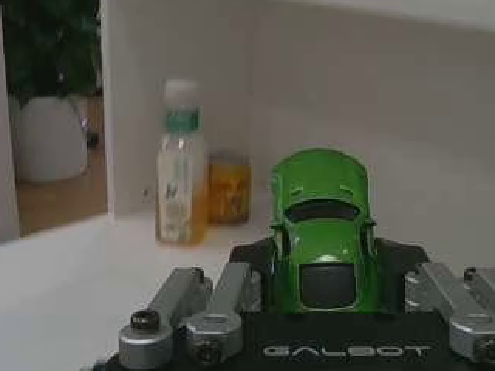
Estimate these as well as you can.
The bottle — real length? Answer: At full length, the bottle measures close to 0.205m.
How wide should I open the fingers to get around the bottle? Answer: In reality, the bottle is 0.058m wide.
